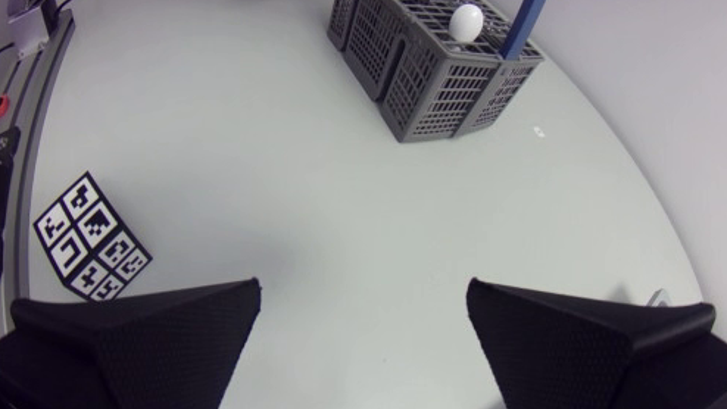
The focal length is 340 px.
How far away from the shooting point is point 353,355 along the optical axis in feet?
0.73

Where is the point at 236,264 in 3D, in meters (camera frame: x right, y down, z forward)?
(-0.095, 0.044, 0.234)

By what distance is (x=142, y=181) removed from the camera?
0.24 meters

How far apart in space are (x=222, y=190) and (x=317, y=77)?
0.579ft

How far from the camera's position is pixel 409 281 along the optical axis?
0.857 ft

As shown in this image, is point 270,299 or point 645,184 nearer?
point 270,299

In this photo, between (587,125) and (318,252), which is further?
(587,125)

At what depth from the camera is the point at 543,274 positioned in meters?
0.30

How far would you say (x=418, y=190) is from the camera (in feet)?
1.02

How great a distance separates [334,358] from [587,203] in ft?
1.22

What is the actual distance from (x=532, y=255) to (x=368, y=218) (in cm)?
17.2

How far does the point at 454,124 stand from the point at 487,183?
0.237ft

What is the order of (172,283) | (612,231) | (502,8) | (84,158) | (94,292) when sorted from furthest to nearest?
(502,8), (612,231), (84,158), (172,283), (94,292)

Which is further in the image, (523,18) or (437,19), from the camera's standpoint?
(437,19)

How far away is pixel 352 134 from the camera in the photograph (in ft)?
1.07

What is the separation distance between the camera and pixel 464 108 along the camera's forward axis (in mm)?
312

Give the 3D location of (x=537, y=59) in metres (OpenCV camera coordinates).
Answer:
(0.179, -0.149, 0.288)

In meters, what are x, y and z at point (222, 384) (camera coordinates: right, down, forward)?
(-0.039, 0.049, 0.076)

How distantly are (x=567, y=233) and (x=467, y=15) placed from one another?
0.26 meters

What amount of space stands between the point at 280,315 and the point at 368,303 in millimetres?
66

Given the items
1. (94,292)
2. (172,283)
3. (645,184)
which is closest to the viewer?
(94,292)

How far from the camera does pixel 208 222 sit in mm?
244

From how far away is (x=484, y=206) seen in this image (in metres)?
0.32
